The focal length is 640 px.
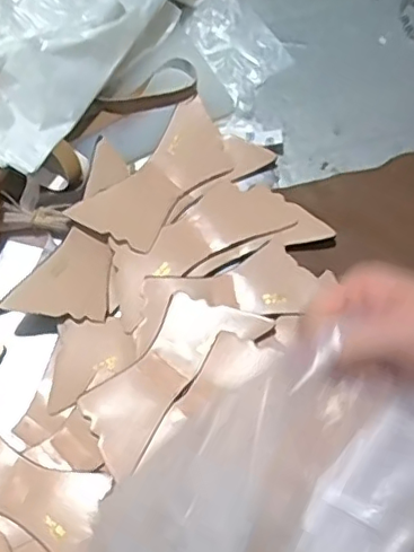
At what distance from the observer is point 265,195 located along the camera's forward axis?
762mm

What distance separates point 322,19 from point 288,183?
0.251 meters

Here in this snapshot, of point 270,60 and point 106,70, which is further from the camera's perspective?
point 270,60

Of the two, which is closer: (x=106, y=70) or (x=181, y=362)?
(x=181, y=362)

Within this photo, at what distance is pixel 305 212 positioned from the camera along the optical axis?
29.63 inches

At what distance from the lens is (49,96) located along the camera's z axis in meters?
0.704

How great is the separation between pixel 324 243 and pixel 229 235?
4.25 inches

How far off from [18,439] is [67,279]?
0.574ft

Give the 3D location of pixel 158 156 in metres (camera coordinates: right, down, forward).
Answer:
(-0.058, -0.139, 0.759)

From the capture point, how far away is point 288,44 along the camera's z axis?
866mm

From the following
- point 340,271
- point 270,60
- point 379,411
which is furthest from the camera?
point 270,60

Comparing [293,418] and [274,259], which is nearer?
[293,418]

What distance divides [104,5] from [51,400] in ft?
1.487

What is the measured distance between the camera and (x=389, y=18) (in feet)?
2.901

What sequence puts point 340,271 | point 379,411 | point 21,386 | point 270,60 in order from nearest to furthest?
point 379,411
point 21,386
point 340,271
point 270,60

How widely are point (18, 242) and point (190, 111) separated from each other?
253 mm

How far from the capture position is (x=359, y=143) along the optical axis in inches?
32.06

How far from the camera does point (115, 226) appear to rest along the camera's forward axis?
0.709m

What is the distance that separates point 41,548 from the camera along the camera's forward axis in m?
0.582

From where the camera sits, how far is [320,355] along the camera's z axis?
334mm

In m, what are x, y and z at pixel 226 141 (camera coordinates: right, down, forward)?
(0.022, -0.160, 0.782)

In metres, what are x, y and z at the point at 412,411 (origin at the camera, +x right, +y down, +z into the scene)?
(0.114, 0.076, 0.356)

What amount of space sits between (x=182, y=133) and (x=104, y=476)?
401 mm
